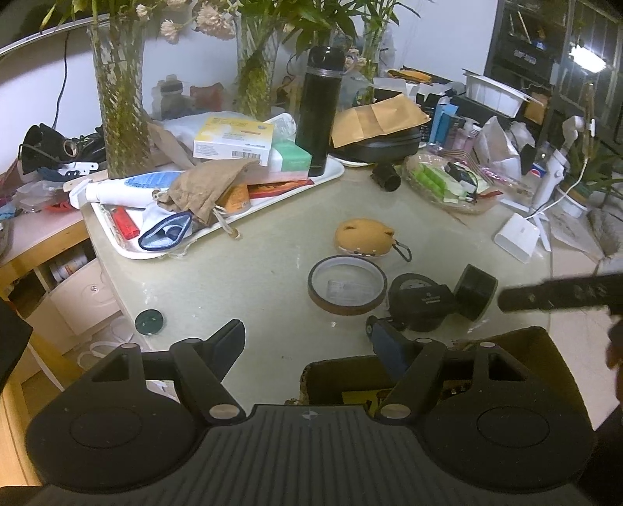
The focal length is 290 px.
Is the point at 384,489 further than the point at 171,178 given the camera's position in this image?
No

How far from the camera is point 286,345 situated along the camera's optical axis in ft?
0.85

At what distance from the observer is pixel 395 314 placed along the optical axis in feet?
0.92

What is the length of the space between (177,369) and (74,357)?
82.2cm

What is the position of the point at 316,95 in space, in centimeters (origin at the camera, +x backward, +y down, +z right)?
(-42.5, -26.9, 1.3)

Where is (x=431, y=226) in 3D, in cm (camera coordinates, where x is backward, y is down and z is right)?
(-45.0, -5.3, 20.4)

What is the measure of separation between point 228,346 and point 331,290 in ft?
0.69

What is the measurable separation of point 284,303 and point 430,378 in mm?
232

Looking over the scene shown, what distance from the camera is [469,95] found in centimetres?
76.8

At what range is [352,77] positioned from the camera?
73.1 centimetres

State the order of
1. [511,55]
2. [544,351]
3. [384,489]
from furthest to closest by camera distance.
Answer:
[511,55] → [544,351] → [384,489]

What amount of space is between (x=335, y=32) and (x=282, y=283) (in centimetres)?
61.0

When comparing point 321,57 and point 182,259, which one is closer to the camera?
point 182,259

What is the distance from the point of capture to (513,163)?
613mm

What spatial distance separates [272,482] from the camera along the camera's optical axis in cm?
4.0

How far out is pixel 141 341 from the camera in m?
0.24

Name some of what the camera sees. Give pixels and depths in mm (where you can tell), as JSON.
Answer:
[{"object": "lamp", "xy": [587, 59]}, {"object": "brown open box", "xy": [541, 350], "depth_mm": 197}]

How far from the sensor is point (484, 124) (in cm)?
70.2
